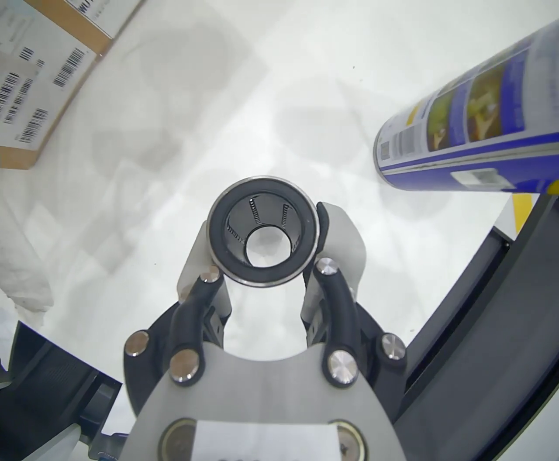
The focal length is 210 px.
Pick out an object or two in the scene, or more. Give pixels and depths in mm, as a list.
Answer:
- black cylindrical bearing (264, 237): 179 mm

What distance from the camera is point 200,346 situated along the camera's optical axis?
6.4cm

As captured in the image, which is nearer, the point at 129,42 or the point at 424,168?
the point at 424,168

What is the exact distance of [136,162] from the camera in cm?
17.6

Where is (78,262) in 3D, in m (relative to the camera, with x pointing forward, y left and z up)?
(0.193, 0.183, -0.038)

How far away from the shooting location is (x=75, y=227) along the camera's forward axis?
0.614 feet

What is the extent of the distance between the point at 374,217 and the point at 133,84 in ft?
0.751

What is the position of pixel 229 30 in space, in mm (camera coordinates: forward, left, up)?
(157, 32, 151)

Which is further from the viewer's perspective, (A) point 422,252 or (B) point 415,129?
(A) point 422,252

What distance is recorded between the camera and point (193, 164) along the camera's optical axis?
174mm

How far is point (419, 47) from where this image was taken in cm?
15.3

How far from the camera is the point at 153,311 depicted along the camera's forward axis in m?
0.198

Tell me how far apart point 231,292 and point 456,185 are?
18.2 centimetres

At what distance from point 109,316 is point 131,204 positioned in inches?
4.60

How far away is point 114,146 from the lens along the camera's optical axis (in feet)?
0.572

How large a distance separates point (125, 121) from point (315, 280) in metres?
0.198

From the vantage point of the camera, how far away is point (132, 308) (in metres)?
0.199

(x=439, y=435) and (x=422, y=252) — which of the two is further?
(x=439, y=435)
